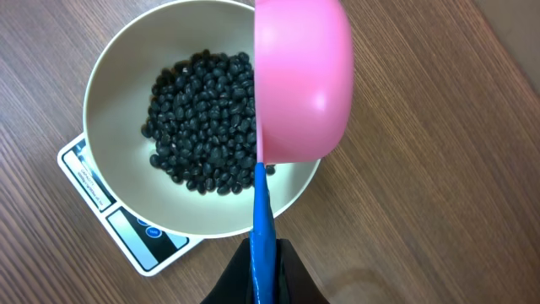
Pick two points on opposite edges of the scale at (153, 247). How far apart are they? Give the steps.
Real span ~ 15.3 cm
Opposite edges: (57, 156), (175, 260)
Apparent span = sqrt((175 - 57)**2 + (260 - 156)**2) = 157 px
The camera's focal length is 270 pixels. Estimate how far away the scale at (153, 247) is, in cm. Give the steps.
Depth = focal length * real span / apparent span = 270 * 15.3 / 157 = 26.3 cm
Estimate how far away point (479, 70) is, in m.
0.316
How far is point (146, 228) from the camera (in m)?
0.263
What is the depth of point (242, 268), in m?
0.070
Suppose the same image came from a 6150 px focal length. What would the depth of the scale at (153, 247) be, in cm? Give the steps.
Depth = focal length * real span / apparent span = 6150 * 15.3 / 157 = 599.3 cm
